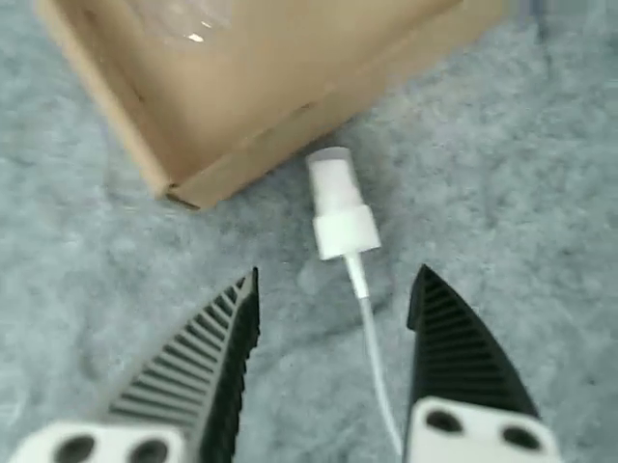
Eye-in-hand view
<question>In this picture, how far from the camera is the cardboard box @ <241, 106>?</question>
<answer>0.199 meters.</answer>
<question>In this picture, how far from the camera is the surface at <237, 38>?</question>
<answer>0.200 meters.</answer>
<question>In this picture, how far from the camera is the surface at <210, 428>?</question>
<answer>0.080 meters.</answer>
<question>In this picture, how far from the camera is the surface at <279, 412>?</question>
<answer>0.180 meters.</answer>
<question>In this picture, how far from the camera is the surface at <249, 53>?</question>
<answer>0.199 meters.</answer>
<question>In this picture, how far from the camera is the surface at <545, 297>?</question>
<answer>0.186 meters.</answer>
